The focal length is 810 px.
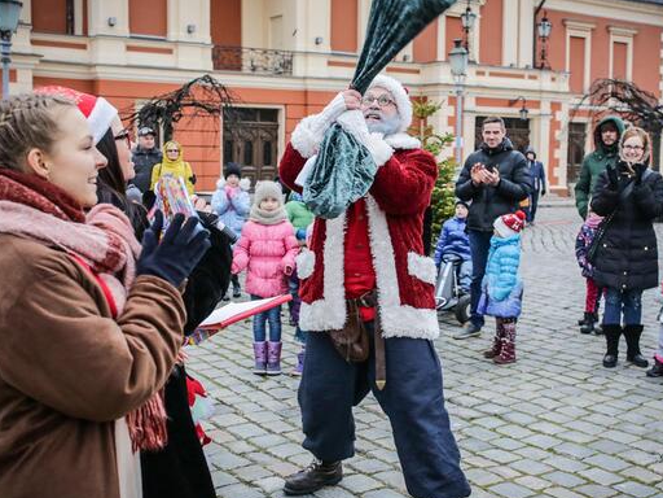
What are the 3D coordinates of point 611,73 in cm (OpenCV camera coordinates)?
(1381, -865, 3945)

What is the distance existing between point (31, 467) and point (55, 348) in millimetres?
343

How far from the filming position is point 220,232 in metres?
2.81

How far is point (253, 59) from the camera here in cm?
2953

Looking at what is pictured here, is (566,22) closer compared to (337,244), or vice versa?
(337,244)

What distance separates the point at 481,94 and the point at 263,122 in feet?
30.4

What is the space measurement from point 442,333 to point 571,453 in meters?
3.29

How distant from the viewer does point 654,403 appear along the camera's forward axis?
5746 mm

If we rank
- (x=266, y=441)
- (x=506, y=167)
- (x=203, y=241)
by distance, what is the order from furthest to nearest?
(x=506, y=167) → (x=266, y=441) → (x=203, y=241)

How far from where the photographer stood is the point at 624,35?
39.8 m

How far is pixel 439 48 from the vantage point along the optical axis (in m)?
33.3

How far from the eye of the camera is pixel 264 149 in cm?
2850

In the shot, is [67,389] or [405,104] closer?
[67,389]

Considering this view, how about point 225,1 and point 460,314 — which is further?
point 225,1

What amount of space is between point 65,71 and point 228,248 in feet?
79.2

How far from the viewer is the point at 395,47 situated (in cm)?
317

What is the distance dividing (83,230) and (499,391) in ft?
15.0

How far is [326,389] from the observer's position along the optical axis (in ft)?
12.7

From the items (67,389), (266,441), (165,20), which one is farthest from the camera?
(165,20)

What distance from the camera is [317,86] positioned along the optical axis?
28.6 m

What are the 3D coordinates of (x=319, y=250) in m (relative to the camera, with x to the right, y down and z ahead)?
(-0.06, 0.01, 3.90)

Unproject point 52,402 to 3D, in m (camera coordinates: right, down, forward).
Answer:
(-0.66, 0.36, 1.95)

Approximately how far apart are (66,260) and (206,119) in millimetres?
25463
